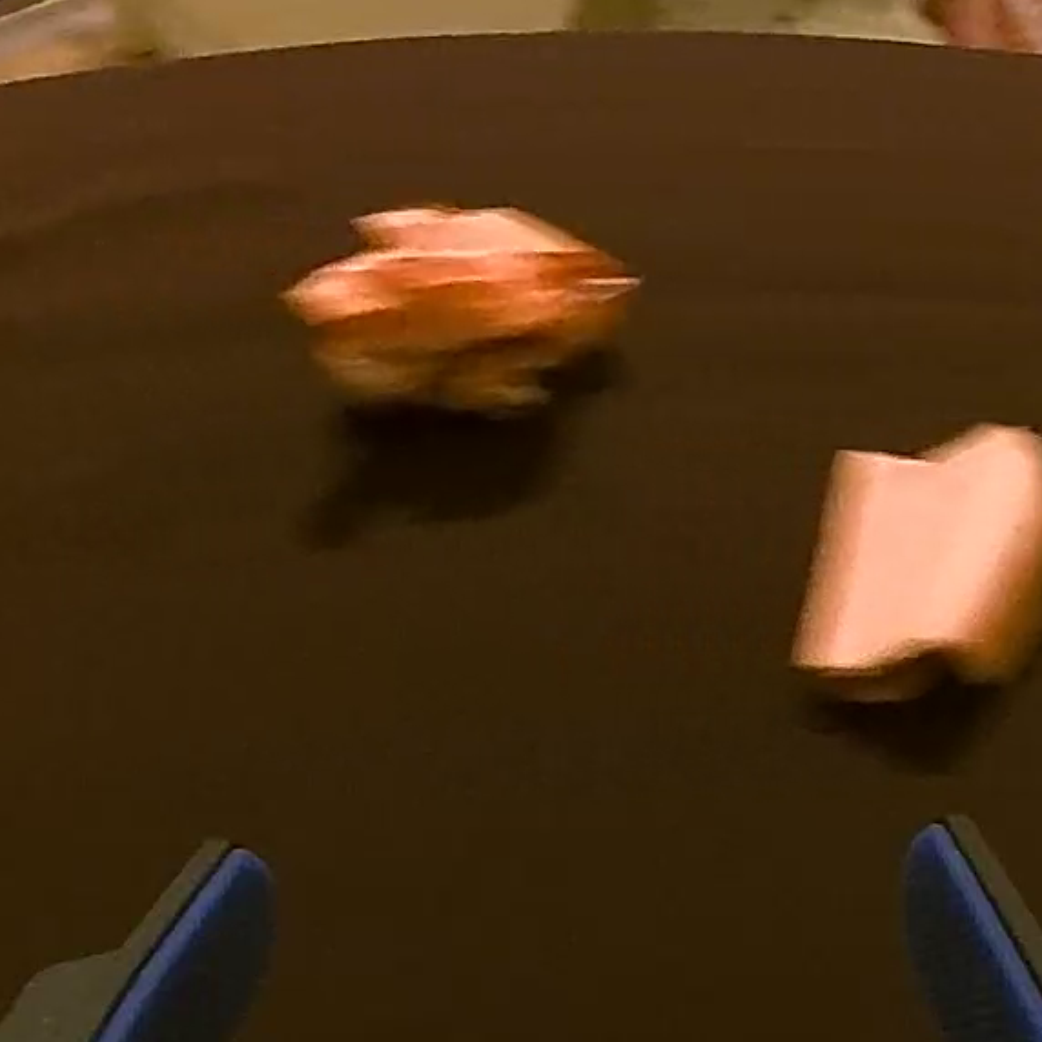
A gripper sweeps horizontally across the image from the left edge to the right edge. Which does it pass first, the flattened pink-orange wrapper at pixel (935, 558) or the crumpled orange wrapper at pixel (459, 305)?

The crumpled orange wrapper.

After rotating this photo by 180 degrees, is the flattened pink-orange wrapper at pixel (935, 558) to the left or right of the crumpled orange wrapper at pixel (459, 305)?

Left.

